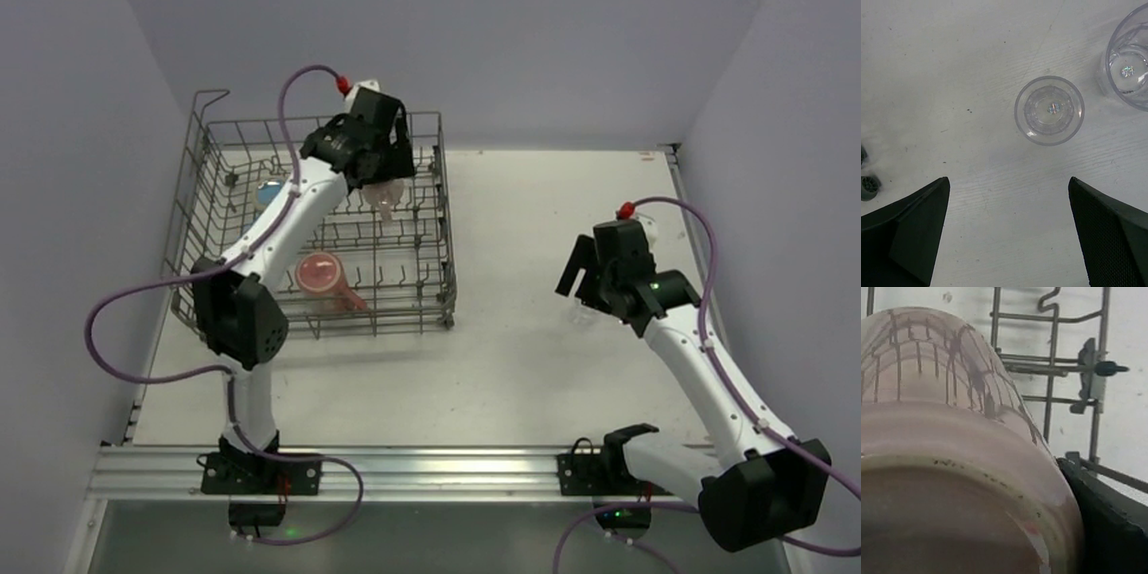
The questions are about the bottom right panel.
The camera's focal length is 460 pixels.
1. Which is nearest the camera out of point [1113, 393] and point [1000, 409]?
Point [1000, 409]
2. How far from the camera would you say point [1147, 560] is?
8.4 cm
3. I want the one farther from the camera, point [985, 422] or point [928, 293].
Point [928, 293]
